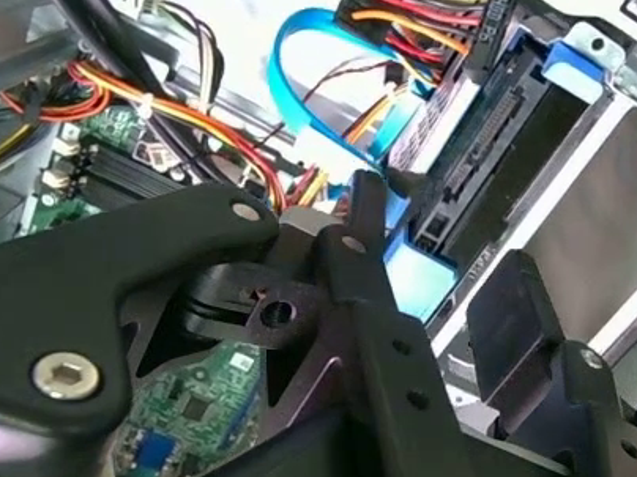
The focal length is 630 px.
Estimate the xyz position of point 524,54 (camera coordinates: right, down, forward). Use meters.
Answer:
(0.058, -0.052, 0.172)

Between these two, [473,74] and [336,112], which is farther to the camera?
[336,112]

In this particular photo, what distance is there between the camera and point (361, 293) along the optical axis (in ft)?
0.34

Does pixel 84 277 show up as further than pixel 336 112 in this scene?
No

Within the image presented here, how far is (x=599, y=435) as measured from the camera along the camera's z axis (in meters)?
0.09

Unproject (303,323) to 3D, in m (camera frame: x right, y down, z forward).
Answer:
(-0.003, 0.016, 0.114)

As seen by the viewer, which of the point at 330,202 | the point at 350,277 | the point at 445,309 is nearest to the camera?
the point at 350,277

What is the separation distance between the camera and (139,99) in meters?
0.24

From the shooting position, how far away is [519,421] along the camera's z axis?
115 mm

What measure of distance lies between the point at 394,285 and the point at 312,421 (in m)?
0.12

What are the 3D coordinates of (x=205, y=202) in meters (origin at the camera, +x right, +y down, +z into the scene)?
(-0.019, -0.006, 0.110)

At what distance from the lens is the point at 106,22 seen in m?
0.23

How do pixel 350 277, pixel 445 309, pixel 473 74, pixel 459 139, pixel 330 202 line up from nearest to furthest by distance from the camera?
pixel 350 277 → pixel 473 74 → pixel 459 139 → pixel 445 309 → pixel 330 202

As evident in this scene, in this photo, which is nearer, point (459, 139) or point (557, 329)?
point (557, 329)

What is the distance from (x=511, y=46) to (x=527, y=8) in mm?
11

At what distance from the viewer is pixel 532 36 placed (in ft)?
0.56

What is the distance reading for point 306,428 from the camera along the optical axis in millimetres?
79

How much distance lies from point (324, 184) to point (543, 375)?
0.588 ft

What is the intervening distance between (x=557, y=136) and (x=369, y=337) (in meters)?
0.12

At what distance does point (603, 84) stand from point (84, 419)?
0.508 ft

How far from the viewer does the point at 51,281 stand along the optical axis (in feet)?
0.26

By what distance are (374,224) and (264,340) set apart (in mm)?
33

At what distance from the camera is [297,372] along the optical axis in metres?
0.11
